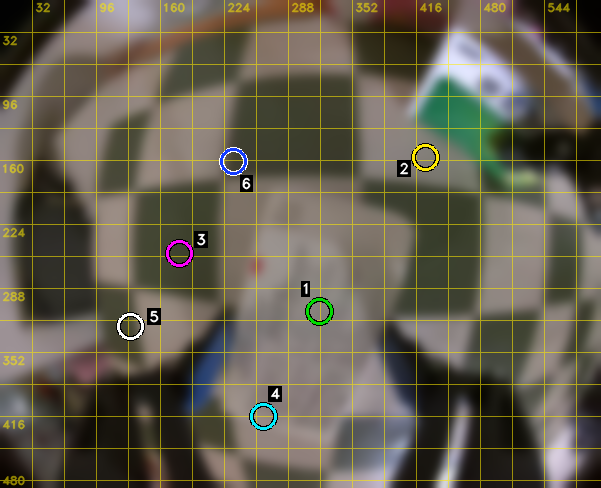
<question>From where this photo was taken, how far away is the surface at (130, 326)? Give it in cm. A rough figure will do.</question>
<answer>Around 12cm</answer>
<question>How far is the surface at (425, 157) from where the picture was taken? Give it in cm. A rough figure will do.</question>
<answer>Around 10cm</answer>
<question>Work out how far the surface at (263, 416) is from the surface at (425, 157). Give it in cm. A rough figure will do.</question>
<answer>Around 16cm</answer>
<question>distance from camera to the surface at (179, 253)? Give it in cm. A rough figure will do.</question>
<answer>Around 11cm</answer>
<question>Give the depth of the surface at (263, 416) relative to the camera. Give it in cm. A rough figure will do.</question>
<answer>Around 10cm</answer>
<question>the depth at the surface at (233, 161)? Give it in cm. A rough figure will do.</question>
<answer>Around 11cm</answer>
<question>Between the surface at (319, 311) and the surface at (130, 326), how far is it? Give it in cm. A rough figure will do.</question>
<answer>Around 13cm</answer>
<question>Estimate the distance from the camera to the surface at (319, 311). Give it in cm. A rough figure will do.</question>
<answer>Around 10cm</answer>
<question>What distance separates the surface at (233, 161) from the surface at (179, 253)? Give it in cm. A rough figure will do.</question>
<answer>Around 6cm</answer>
